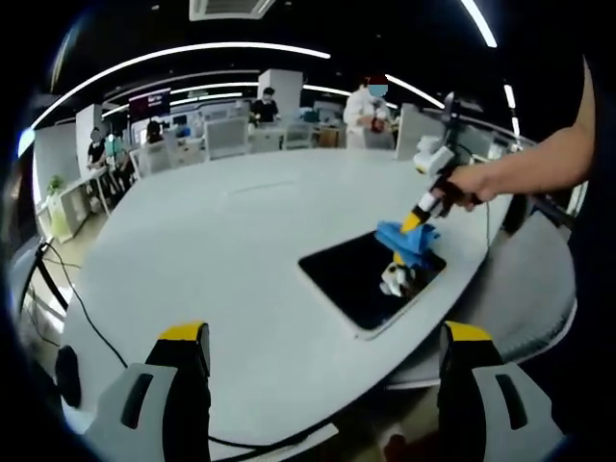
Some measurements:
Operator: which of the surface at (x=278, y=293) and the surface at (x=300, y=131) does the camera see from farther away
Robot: The surface at (x=300, y=131).
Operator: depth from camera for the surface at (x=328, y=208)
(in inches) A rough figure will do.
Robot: 20 inches.
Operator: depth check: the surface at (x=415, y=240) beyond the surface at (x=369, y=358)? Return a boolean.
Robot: True
